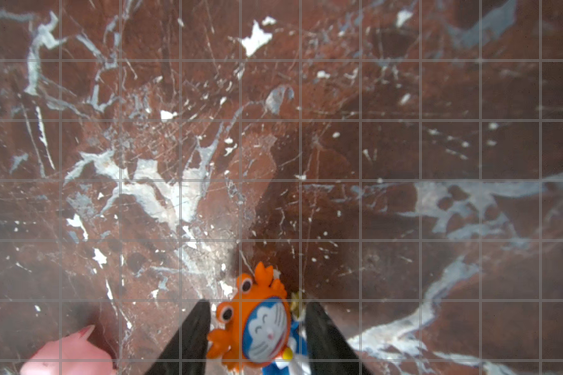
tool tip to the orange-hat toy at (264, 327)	1.2 centimetres
